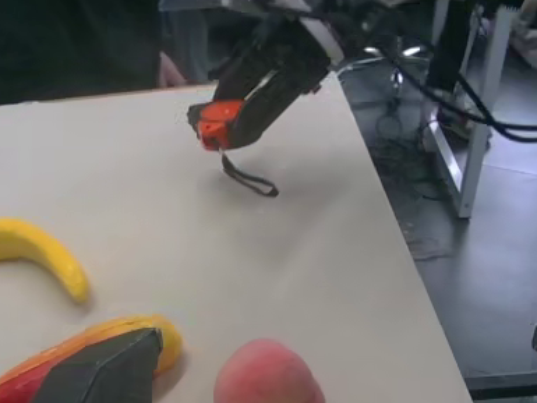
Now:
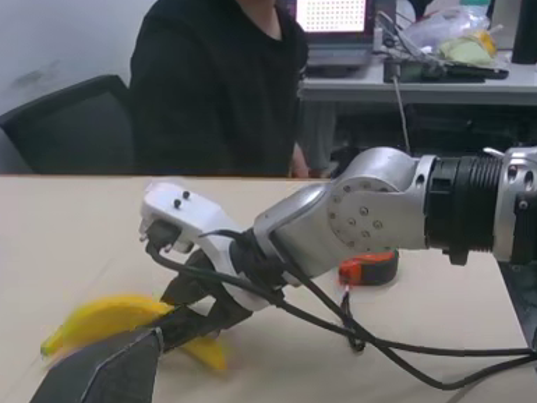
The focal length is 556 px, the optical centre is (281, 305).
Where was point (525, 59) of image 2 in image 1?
out of view
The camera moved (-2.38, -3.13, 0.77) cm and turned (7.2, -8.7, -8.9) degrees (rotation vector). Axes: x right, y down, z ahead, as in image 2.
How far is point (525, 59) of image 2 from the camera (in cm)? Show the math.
Same point in image 1: out of view, so can't triangulate
Depth ~ 141.1 cm
